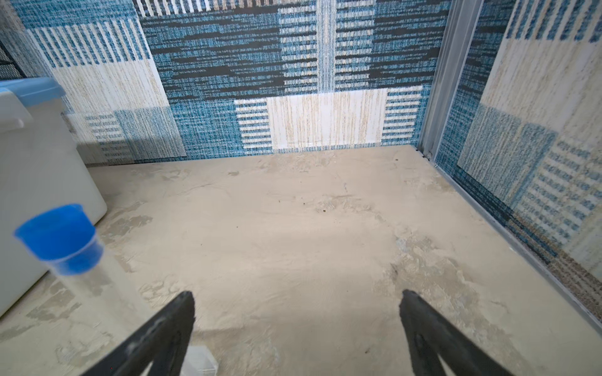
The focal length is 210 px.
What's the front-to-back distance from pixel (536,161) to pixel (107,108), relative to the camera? roughly 7.4 inches
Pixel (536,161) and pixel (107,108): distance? roughly 29.8 inches
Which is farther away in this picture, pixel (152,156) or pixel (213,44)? pixel (152,156)
